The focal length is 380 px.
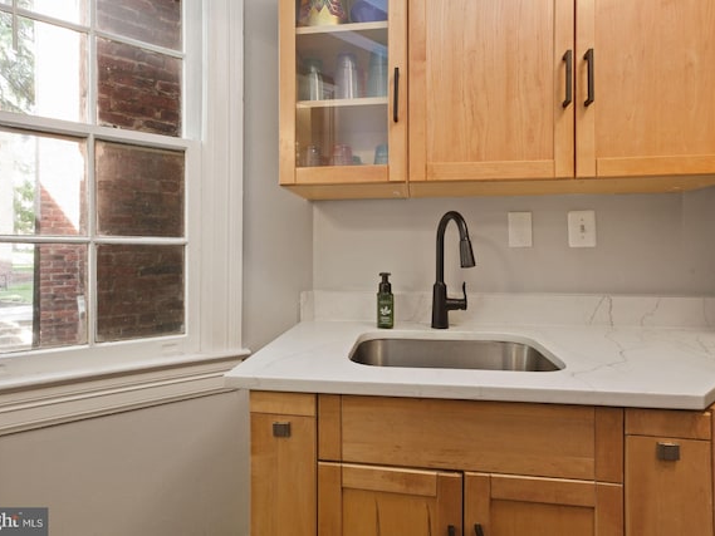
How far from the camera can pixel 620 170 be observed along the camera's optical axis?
1.02 m

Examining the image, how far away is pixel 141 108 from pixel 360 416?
1.14m

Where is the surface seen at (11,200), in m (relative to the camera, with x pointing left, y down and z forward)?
(0.93, -0.18, 1.04)

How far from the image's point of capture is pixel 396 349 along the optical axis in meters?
1.26

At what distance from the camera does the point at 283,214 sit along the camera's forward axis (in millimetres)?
1424

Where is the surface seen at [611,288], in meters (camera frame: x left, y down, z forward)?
(-0.92, 0.07, 1.35)

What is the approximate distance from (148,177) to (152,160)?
0.06 meters

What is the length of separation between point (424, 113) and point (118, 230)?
0.98 m

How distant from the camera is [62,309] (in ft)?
3.60

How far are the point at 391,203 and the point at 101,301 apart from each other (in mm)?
1016

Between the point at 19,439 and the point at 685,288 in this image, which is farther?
the point at 685,288

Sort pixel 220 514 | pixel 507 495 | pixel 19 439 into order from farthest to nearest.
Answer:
pixel 220 514 → pixel 19 439 → pixel 507 495

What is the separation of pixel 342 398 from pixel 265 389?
0.53 ft

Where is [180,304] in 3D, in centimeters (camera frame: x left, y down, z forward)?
(59, 12, 126)

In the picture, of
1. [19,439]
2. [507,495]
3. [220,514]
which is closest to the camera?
[507,495]

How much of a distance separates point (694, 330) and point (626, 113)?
0.77 metres

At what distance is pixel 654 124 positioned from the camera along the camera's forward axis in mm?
1002

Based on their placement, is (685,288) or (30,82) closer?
(30,82)

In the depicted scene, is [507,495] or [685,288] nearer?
[507,495]

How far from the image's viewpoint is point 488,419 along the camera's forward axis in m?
0.75

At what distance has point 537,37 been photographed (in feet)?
3.38

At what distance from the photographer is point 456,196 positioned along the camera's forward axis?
1.39 m

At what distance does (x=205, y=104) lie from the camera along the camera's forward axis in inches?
49.7
